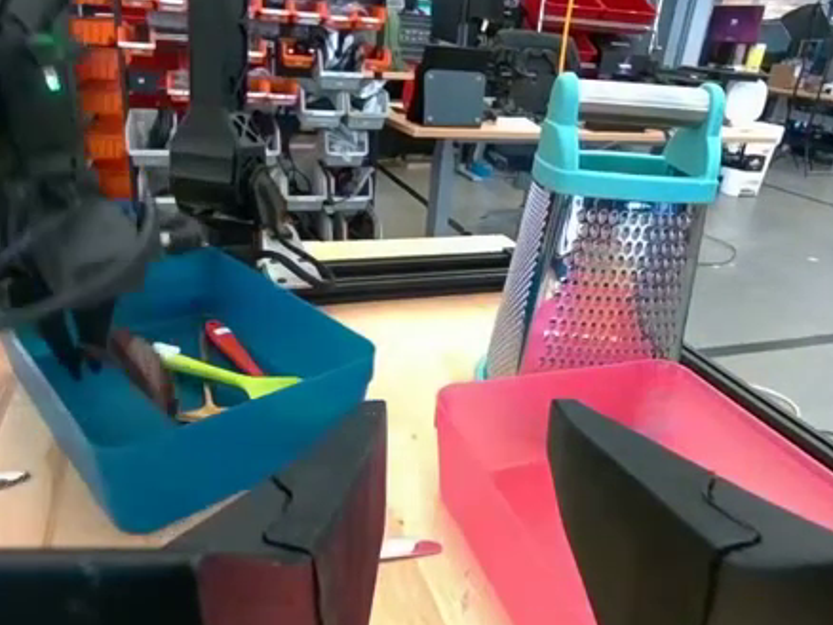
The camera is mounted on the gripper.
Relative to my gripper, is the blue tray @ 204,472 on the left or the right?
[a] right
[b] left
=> b
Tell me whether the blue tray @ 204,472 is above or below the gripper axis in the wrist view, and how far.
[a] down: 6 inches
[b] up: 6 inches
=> a
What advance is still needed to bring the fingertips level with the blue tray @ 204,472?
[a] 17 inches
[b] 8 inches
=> b
